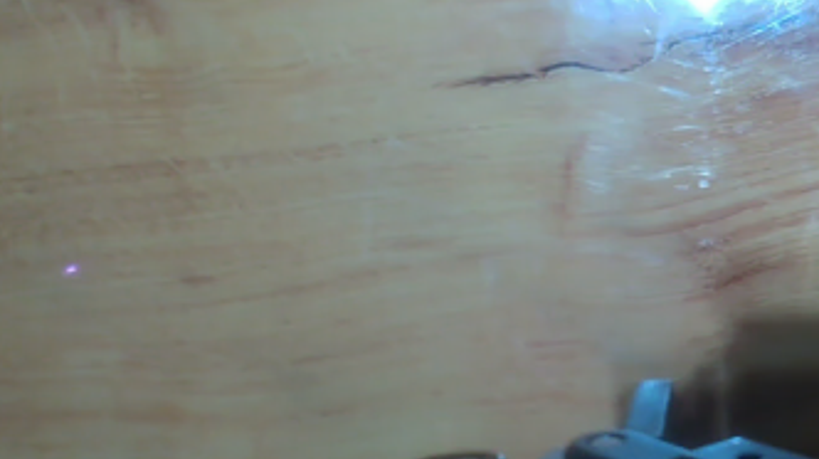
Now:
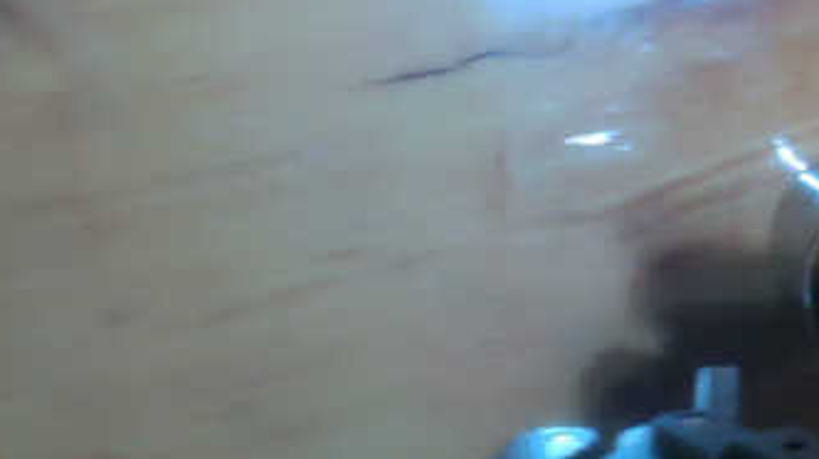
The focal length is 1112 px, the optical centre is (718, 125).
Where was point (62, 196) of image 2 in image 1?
[158, 166]
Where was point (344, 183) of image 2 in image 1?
[417, 178]
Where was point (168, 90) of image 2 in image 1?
[264, 75]
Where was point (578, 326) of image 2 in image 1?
[627, 340]
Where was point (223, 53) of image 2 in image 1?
[318, 44]
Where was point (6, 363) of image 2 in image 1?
[88, 320]
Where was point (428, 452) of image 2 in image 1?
[471, 448]
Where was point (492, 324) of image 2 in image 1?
[544, 329]
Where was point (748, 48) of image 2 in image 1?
[817, 80]
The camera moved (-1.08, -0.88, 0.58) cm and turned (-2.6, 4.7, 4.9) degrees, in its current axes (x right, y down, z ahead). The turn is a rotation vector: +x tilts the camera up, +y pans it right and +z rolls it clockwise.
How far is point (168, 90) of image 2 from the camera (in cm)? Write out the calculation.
Match in image 1: (264, 75)
Lens distortion: small
With the camera's turn undone = (264, 75) rotated by (2.6, -4.7, -4.9) degrees = (148, 66)
Parallax in y = 66 - 90 = -24 px
Pixels from centre = 66 - 125 = -59 px
Depth = (focal length * move down - pixels from centre * move ahead) / parallax = (1112 * (-0.88) - (-59) * 0.58) / (-24) = (-978.56 - (-34.22)) / (-24) = -944.34 / (-24) = 39.3 cm
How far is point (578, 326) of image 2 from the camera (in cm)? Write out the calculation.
Match in image 1: (627, 340)
Lens distortion: small
With the camera's turn undone = (627, 340) rotated by (2.6, -4.7, -4.9) degrees = (552, 301)
Parallax in x = 552 - 578 = -26 px
Pixels from centre = 552 - 718 = -166 px
Depth = (focal length * move right - pixels from centre * move ahead) / parallax = (1112 * (-1.08) - (-166) * 0.58) / (-26) = (-1200.96 - (-96.28)) / (-26) = -1104.68 / (-26) = 42.5 cm
